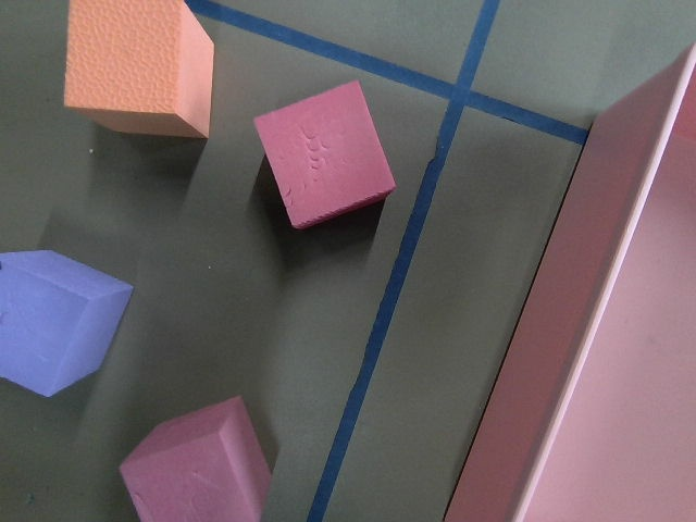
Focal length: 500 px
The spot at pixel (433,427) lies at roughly thirty-three centimetres from the camera.
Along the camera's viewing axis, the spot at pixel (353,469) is thirty-three centimetres out.
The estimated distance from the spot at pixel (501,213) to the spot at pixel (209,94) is twenty centimetres.
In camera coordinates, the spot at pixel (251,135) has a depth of thirty-two centimetres.
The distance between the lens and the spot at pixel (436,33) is thirty-two centimetres.
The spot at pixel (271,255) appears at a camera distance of thirty-three centimetres.
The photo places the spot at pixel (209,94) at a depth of thirty-two centimetres.
